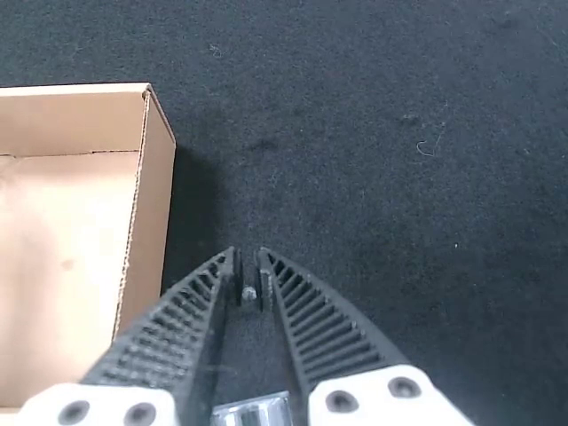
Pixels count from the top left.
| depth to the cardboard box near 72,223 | 8.9 inches |
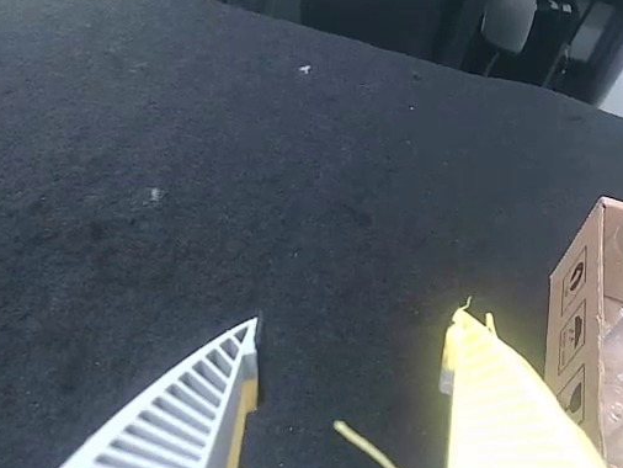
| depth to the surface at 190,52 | 16.1 inches |
